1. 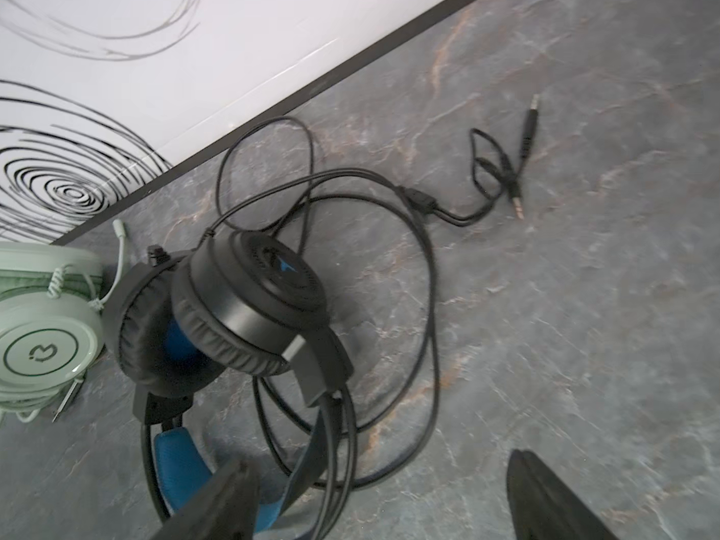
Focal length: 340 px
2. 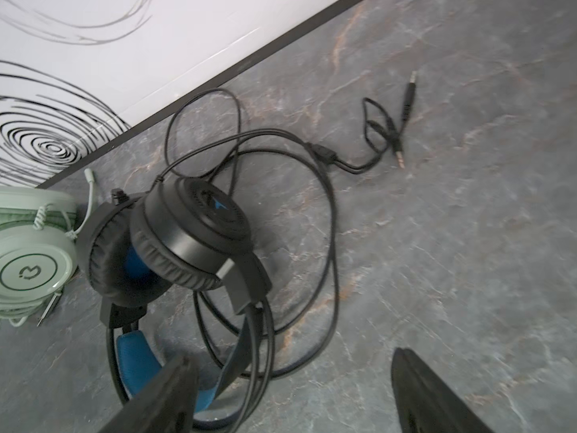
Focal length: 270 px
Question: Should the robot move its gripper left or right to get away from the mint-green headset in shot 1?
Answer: right

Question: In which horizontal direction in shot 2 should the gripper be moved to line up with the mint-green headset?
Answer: left

